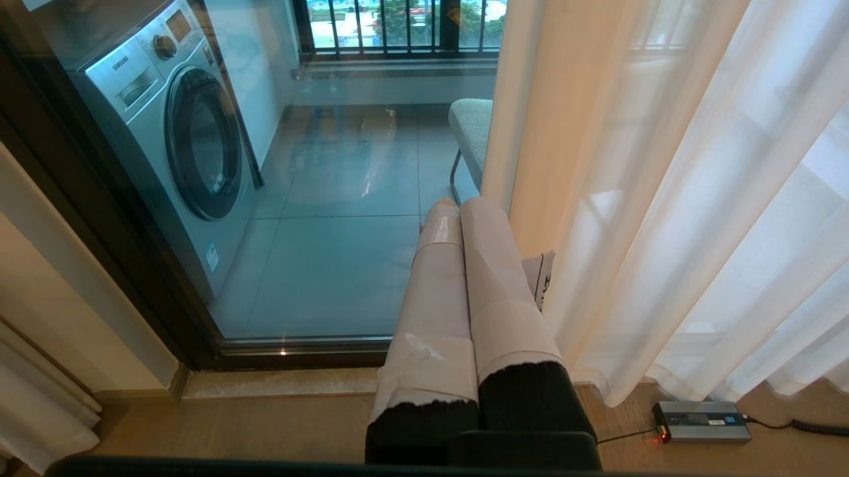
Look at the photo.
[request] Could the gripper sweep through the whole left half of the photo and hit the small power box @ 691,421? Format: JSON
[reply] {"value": "no"}
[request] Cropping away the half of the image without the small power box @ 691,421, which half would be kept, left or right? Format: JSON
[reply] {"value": "right"}
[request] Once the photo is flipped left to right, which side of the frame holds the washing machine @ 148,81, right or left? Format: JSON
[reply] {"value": "right"}
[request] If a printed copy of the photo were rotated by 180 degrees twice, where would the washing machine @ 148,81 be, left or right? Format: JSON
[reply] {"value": "left"}
